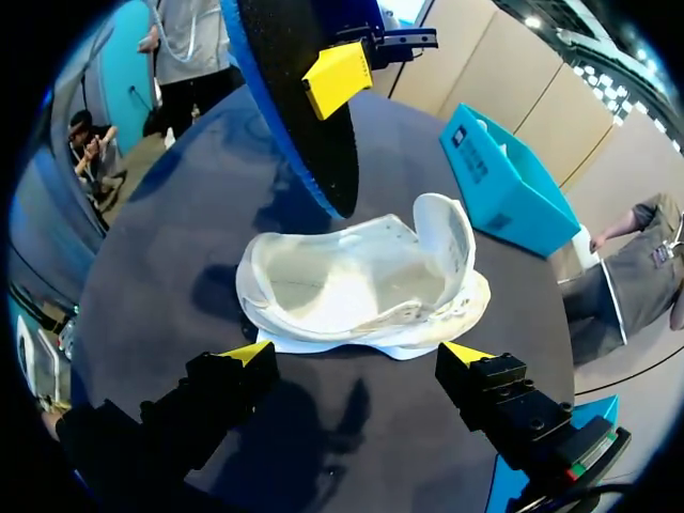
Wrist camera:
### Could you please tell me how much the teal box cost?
Sorry, the photo can't show its price.

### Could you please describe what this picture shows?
A wide-angle view shows black grippers with yellow tips around a white shoe-like item on a dark table, with a teal box and some people nearby.

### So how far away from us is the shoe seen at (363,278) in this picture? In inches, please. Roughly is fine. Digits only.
8

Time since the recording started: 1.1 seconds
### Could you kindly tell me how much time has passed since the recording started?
1.1 seconds

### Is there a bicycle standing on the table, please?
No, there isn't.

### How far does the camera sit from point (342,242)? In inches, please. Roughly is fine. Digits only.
7

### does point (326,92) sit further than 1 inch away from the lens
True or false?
True

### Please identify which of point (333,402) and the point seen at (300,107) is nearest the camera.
point seen at (300,107)

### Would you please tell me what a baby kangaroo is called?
A joey.

